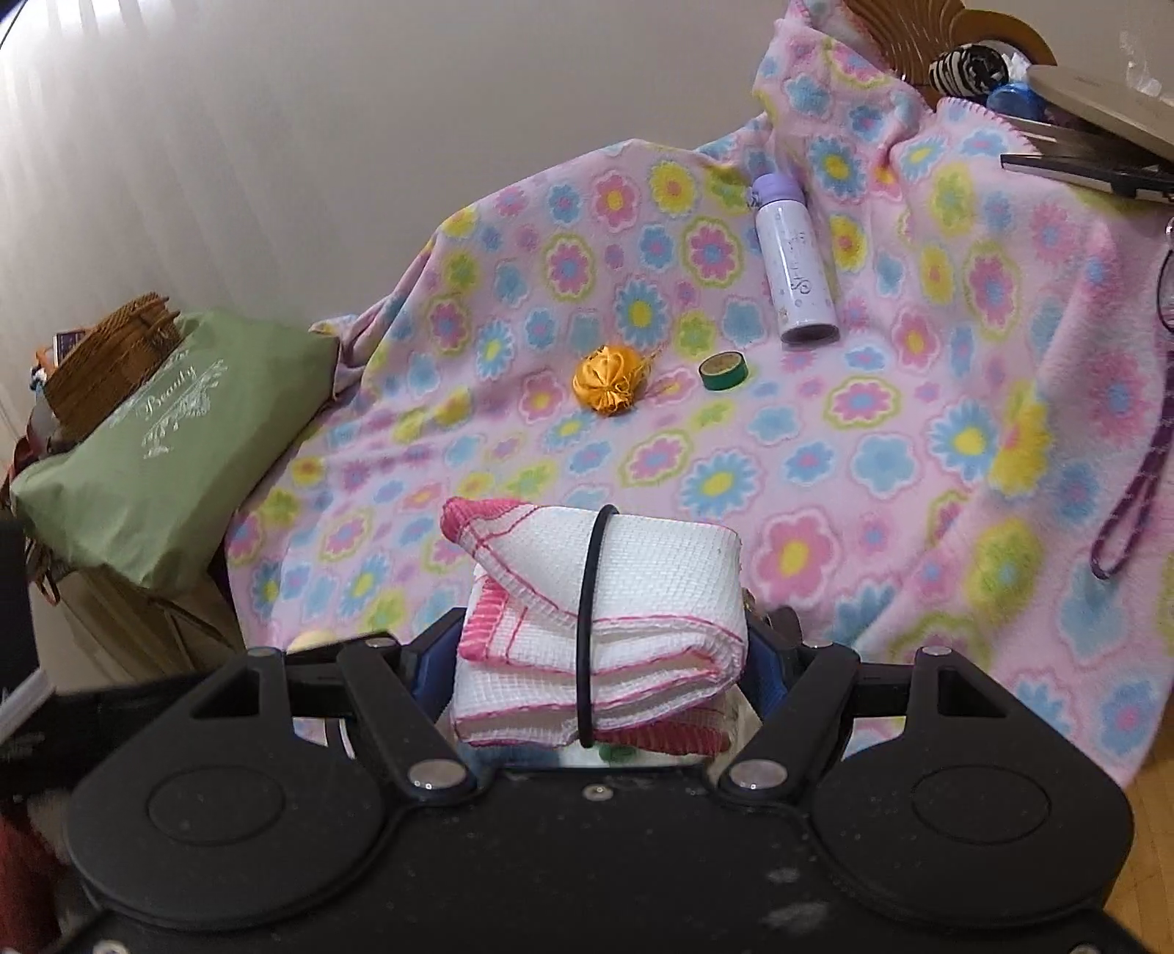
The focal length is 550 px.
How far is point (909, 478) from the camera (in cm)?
31.9
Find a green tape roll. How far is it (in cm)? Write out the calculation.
Location: (723, 372)
Opposite edges: (701, 378), (745, 363)
Apparent size = sqrt((745 - 701)**2 + (378 - 363)**2) = 46 px
Physical size ~ 4.6 cm
Distance from the camera = focal length * physical size / apparent size = 550 * 4.6 / 46 = 55.0 cm
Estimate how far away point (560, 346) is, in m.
0.63
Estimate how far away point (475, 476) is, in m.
0.57
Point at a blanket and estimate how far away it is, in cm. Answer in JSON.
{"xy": [915, 481], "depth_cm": 31.4}
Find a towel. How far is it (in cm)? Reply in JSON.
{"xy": [666, 621], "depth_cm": 10.2}
